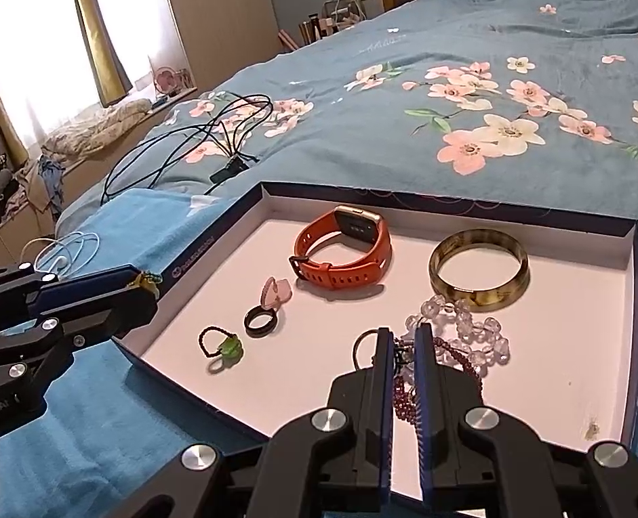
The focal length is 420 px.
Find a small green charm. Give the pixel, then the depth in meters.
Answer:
[225,348], 0.250 meters

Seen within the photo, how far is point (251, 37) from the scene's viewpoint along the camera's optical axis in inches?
100.98

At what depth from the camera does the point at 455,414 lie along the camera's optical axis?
8.2cm

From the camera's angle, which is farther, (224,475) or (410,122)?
(410,122)

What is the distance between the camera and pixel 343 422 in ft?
0.26

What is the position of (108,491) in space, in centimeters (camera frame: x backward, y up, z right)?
(-19.7, -13.6, -13.2)

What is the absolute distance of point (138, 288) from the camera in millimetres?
167

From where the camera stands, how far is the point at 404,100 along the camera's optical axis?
23.19 inches

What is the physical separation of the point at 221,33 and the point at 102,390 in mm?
2645

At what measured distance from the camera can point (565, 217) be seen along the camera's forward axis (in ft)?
0.72

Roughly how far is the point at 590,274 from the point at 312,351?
173 mm

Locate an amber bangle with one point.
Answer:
(479,270)

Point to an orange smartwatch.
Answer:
(347,253)

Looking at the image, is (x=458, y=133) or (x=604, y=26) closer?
(x=458, y=133)

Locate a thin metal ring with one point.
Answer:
[357,348]

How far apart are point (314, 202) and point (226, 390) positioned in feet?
0.54

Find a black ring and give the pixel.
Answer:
(262, 321)

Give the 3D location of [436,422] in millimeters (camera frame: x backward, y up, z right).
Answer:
(-79, -34, 23)

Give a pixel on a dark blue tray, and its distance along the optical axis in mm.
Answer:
[574, 344], 184 mm

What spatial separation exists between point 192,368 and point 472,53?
31.91 inches

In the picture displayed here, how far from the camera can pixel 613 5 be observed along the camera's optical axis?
103.9cm

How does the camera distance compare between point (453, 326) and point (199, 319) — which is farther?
point (199, 319)

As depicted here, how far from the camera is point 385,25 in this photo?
1.40 metres
